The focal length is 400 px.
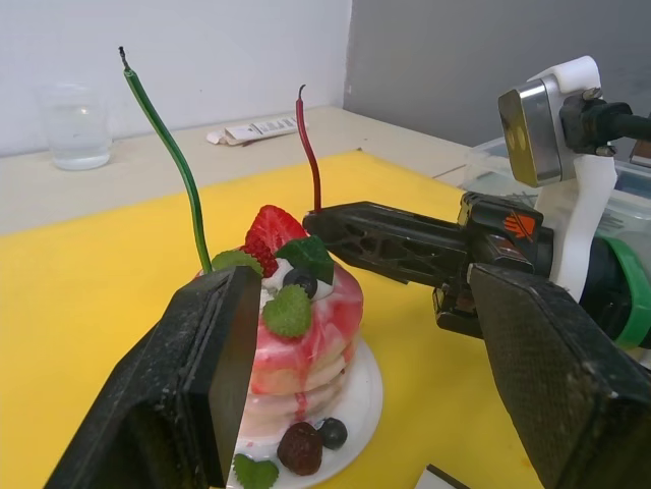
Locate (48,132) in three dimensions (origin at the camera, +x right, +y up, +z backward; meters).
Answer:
(-0.328, 0.133, -0.467)

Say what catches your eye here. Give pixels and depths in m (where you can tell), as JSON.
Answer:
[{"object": "strawberry", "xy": [272, 229], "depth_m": 0.180}, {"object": "green candle", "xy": [174, 153]}]

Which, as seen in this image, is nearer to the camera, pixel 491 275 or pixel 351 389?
pixel 491 275

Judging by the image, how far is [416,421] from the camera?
0.201m

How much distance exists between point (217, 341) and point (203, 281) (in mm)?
20

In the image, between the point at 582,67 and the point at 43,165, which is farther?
the point at 43,165

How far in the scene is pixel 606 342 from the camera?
0.060 meters

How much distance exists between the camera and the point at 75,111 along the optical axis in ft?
1.529

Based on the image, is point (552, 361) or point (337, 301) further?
point (337, 301)

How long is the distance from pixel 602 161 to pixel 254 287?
0.131 metres

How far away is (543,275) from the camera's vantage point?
0.155m

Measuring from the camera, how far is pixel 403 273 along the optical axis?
18.2cm

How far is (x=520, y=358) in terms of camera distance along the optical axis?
0.240ft

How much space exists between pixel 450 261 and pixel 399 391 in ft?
0.284

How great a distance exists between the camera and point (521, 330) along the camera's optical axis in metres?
0.073

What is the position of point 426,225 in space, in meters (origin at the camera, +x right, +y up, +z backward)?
(0.043, 0.009, -0.176)

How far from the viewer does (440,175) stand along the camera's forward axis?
0.552 metres

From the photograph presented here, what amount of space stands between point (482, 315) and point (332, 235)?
0.344 feet
